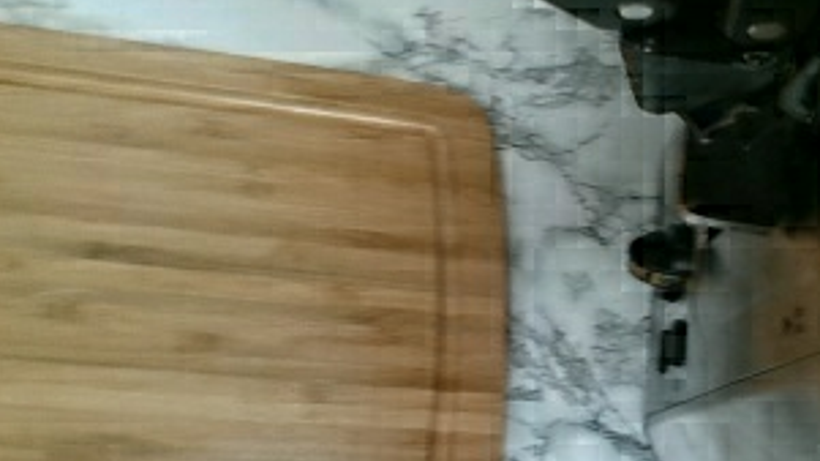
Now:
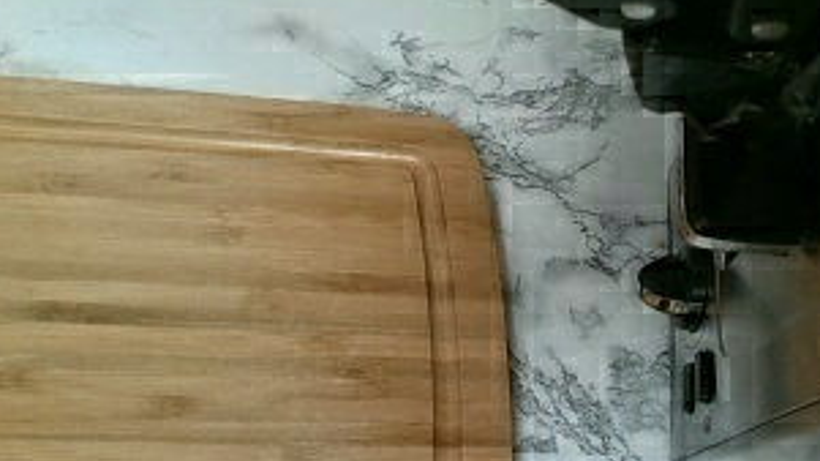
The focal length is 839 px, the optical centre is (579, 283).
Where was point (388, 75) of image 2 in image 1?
[410, 45]
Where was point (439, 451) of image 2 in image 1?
[439, 394]
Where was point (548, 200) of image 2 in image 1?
[551, 171]
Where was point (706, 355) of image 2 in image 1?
[681, 324]
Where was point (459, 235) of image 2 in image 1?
[468, 201]
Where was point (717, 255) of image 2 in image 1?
[698, 233]
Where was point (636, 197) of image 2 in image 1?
[632, 174]
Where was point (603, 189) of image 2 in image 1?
[602, 164]
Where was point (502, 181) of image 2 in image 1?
[510, 151]
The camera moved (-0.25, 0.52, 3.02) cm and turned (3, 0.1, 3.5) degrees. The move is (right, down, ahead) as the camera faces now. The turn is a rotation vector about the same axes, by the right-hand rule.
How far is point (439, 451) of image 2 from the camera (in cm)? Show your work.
Match in image 1: (439, 394)
Lens distortion: small
Without the rotation = (439, 394) rotated by (-3, -0.1, -3.5) degrees = (445, 448)
Shift in x = 445 - 439 = 6 px, too small to triangulate
Depth ≈ 27.6 cm
